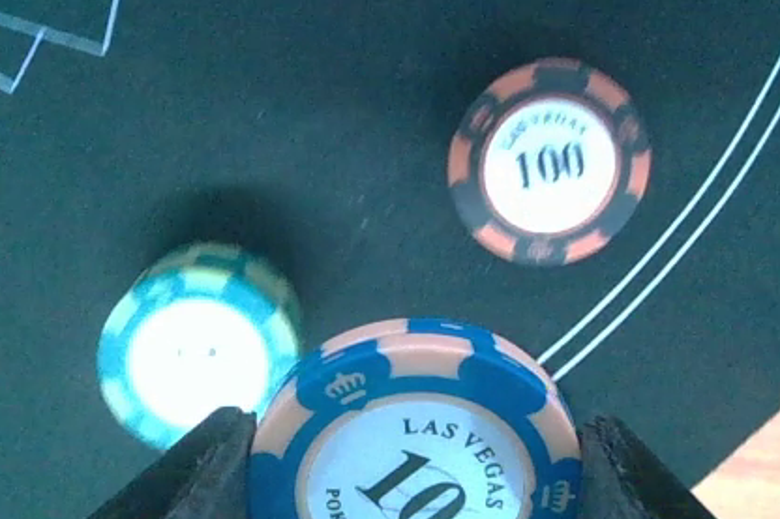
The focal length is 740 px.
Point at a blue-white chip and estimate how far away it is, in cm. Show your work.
Location: (199, 340)
Opposite edges: (100, 377), (295, 301)
Apparent size = sqrt((295 - 100)^2 + (377 - 301)^2) = 209 px
Real size: about 4.1 cm
Distance = focal length * real size / apparent size = 740 * 4.1 / 209 = 14.5 cm
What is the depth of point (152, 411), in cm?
14.6
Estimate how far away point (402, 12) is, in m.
0.15
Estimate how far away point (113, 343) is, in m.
0.14
